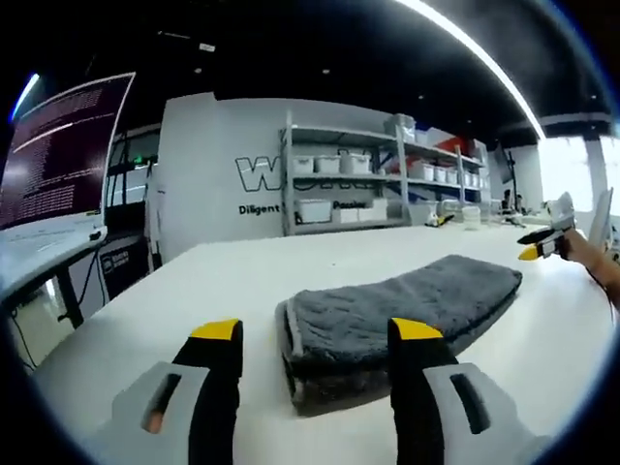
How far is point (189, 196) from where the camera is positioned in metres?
2.225

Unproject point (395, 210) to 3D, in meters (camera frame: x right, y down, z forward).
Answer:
(1.200, -0.310, 2.839)

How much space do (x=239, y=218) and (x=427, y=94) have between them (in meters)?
3.475

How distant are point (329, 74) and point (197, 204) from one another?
2.419 meters

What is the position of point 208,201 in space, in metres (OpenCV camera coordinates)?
(-1.331, -0.391, 2.349)

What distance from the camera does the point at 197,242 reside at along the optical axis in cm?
232.2

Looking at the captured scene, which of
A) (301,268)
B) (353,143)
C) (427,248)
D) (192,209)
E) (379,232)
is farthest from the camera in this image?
(353,143)

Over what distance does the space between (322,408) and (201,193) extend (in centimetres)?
268.8

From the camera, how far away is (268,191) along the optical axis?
8.590ft

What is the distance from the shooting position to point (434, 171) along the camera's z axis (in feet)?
9.174

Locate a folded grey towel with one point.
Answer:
(360,320)

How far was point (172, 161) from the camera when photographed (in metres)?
2.057

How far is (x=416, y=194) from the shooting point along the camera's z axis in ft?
11.106

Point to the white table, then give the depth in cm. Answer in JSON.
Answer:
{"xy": [241, 291], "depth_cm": 34.1}

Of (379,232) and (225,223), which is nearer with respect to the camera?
(379,232)

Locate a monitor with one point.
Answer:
[63,151]

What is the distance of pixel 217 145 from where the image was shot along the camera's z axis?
2.317 meters

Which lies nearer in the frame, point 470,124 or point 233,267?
point 233,267

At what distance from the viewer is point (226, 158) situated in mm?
2384

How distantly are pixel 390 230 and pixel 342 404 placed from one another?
108.7 cm
